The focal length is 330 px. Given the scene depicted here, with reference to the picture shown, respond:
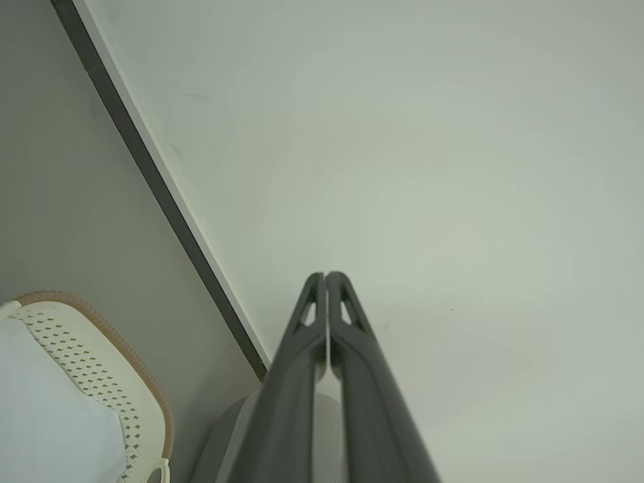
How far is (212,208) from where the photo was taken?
731mm

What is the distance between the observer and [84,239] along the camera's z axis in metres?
0.545

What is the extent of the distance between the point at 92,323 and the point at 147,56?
1.597ft

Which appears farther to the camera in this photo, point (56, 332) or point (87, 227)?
point (87, 227)

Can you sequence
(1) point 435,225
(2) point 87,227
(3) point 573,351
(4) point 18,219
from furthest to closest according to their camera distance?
(3) point 573,351, (1) point 435,225, (2) point 87,227, (4) point 18,219

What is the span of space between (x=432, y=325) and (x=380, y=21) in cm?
66.4

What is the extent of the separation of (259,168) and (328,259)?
255 millimetres

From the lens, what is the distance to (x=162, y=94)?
624mm

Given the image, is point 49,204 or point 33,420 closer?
point 33,420

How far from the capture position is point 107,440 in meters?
0.434

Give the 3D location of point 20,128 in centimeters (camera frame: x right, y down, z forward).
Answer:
(-45.6, -17.2, 47.8)

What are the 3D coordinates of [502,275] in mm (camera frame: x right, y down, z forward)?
(406, 76, 730)

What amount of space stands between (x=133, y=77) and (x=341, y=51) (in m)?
0.391

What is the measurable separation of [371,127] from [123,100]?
1.568 feet

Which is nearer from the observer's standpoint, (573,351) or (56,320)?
(56,320)

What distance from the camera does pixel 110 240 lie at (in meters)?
0.596

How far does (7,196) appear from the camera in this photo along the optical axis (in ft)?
1.453

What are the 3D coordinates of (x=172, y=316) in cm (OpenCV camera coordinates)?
(-32.9, 16.7, 71.0)

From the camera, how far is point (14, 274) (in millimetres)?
430

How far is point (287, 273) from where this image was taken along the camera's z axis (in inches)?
31.18

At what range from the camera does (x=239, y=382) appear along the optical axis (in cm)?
89.6

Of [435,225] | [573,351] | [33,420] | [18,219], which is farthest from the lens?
[573,351]

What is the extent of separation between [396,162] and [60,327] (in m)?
0.589
